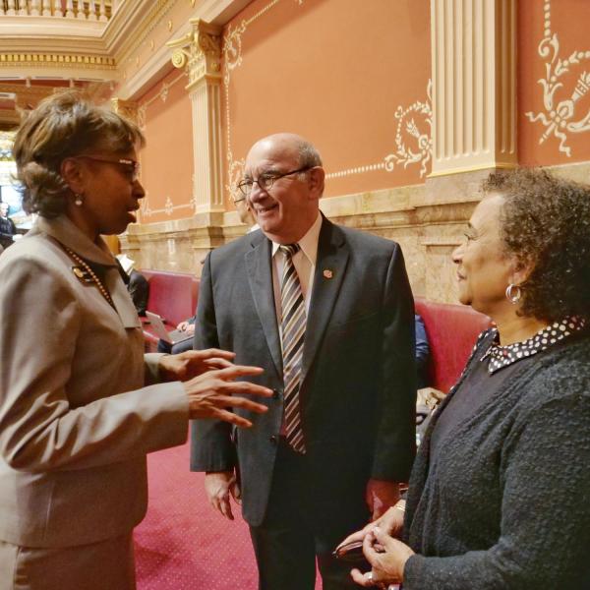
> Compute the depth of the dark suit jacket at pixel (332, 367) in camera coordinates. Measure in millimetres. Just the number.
1971
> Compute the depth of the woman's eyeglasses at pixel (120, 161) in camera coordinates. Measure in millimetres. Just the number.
1738
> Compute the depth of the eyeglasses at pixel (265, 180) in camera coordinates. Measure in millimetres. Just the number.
2031
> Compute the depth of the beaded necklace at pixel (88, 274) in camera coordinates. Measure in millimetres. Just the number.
1665
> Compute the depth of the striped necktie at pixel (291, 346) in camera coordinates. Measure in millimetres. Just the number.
2010
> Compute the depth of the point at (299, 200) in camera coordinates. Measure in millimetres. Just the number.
2032
